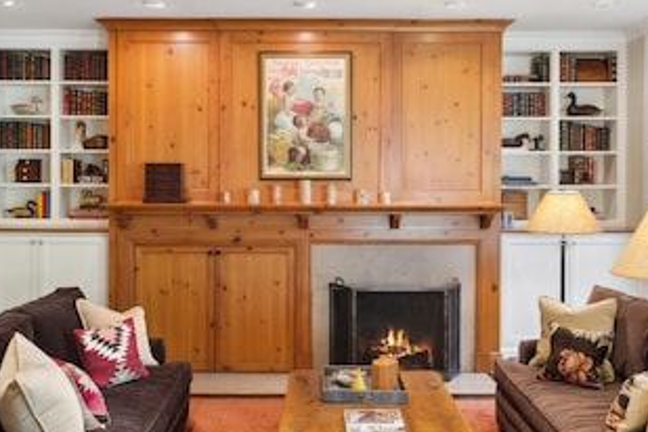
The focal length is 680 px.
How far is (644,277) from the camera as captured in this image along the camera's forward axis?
7.30 feet

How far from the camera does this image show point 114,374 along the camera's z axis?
358cm

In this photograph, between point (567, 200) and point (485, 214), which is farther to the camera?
point (485, 214)

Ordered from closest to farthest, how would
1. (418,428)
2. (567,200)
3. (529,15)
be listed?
(418,428) < (567,200) < (529,15)

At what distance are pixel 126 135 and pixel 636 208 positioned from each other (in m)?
4.22

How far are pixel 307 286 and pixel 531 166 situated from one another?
7.34 feet

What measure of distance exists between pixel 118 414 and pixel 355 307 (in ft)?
8.26

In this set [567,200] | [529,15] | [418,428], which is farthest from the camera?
[529,15]

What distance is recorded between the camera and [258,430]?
4.14 m

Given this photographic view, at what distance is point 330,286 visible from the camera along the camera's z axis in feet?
17.7

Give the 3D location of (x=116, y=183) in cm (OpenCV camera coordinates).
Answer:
(-166, -25, 538)

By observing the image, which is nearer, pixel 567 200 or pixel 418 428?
pixel 418 428

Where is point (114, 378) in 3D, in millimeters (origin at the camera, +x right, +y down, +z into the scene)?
(-1127, 875, 3583)

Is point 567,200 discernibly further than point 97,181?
No

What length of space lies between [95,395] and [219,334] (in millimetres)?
2441

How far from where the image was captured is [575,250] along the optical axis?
5.62 m

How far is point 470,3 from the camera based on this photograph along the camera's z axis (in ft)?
16.0

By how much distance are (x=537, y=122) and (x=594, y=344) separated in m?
2.71

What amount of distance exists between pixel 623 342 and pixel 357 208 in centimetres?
220

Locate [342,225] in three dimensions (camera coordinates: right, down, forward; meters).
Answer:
(0.15, 0.08, 5.40)

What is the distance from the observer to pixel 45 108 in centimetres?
577

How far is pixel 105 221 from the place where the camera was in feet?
18.5

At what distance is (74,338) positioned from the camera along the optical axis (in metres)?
3.65
